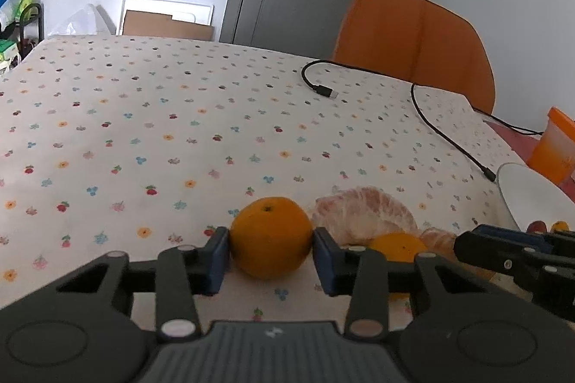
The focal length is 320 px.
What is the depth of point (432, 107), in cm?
43.5
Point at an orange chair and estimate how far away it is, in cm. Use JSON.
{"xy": [414, 42], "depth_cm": 66.8}
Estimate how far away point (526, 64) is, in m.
0.799
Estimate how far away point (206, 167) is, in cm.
21.4
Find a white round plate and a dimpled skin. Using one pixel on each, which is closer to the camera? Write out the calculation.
White round plate: pixel (535, 189), depth: about 27.7 cm
Dimpled skin: pixel (270, 237), depth: about 13.7 cm
Depths: 13.7 < 27.7
Answer: dimpled skin
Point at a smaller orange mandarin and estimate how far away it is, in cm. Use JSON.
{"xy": [398, 248], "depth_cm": 15.9}
